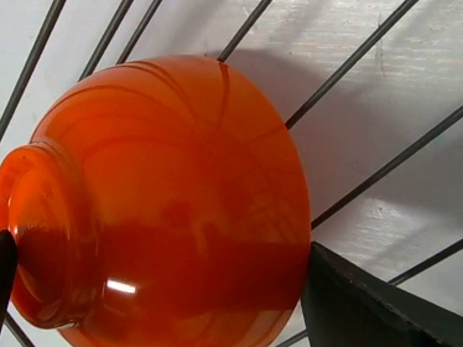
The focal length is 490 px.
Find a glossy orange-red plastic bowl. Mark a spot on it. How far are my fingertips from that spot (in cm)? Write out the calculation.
Where the fingertips would meet: at (157, 249), depth ≈ 14.9 cm
Glossy orange-red plastic bowl: at (151, 201), depth ≈ 11.8 cm
Forward = object depth − fingertip depth = 11.8 − 14.9 = -3.1 cm
Right of the fingertips ≈ 0.0 cm
Down from the fingertips ≈ -1.5 cm
Distance = √(forward² + right² + down²) = √((-3.1)² + 0.0² + (-1.5)²) = 3.4 cm
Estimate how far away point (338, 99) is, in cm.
16.4
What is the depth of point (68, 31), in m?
0.22
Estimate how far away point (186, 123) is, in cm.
12.5
